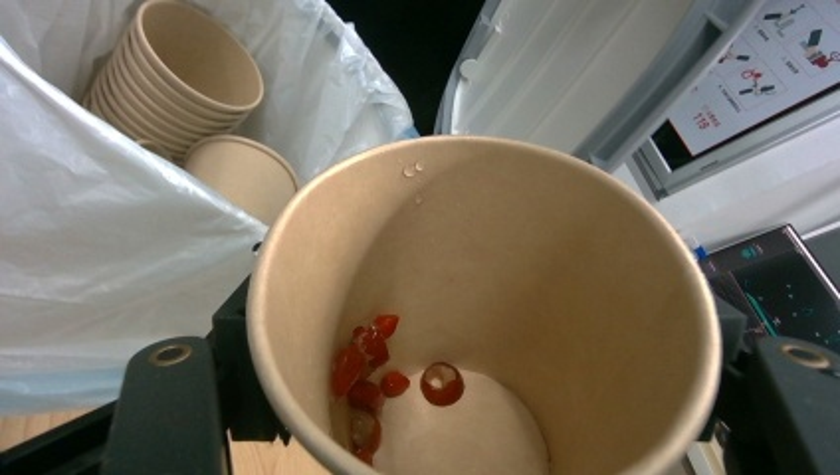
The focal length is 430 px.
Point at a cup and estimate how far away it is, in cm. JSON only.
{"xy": [474, 234], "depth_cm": 11.5}
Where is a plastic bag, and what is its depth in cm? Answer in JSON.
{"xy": [127, 242], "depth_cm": 13.5}
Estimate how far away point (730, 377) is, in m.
0.069
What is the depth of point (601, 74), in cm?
15.9
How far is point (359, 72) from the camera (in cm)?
27.8
